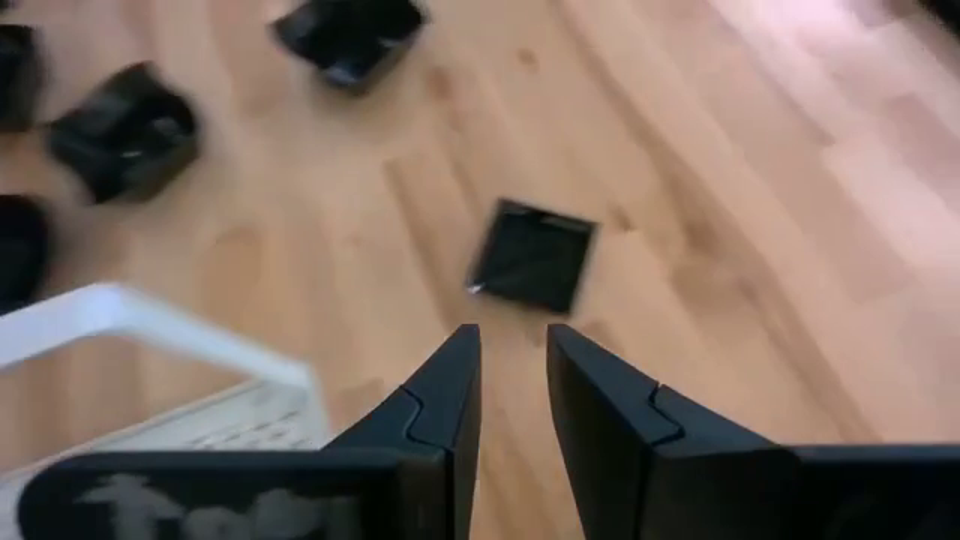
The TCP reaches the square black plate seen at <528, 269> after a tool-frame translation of 2 cm to the right, 5 cm down and 17 cm forward.
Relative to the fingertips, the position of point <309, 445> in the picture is lower.
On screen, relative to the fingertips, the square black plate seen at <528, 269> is higher.
